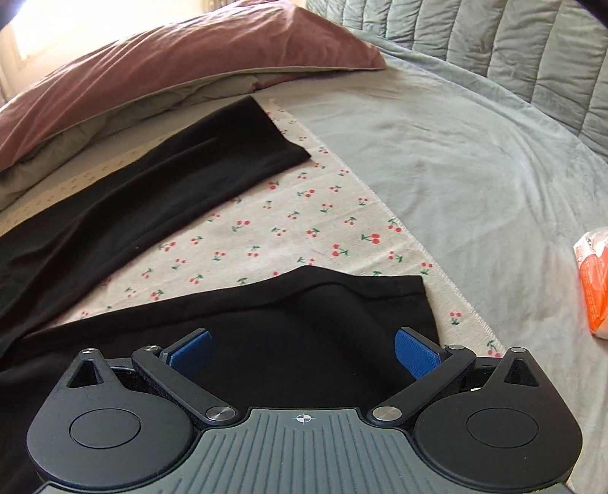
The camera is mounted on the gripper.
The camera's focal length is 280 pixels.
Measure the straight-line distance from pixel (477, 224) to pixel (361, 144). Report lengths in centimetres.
18.0 cm
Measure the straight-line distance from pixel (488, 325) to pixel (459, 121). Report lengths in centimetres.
39.0 cm
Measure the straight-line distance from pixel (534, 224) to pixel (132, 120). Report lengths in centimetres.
68.7 cm
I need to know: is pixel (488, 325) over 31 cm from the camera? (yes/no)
no
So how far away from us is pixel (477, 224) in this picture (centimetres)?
25.5 cm
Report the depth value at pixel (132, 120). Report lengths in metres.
0.438 m
